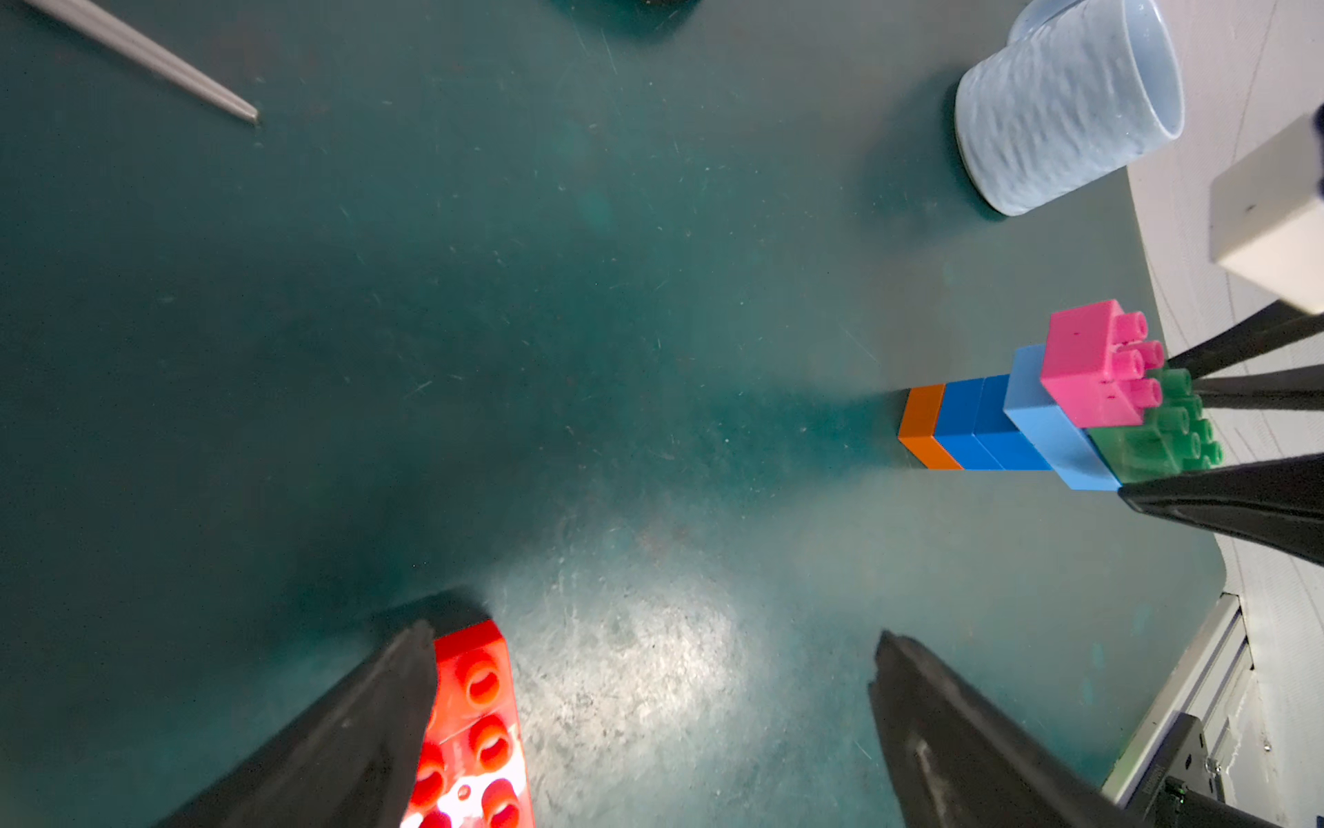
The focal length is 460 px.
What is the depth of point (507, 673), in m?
0.127
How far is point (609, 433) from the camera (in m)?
0.168
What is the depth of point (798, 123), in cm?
23.5
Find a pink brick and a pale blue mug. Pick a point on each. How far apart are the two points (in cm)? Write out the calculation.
Pink brick: at (1100, 355), depth ≈ 16.0 cm
Pale blue mug: at (1073, 101), depth ≈ 25.4 cm
Difference in the image plane ≈ 15.9 cm
Depth difference = 25.4 - 16.0 = 9.4 cm
Total distance = √(difference in the image plane² + depth difference²) = √(15.9² + 9.4²) = 18.5 cm
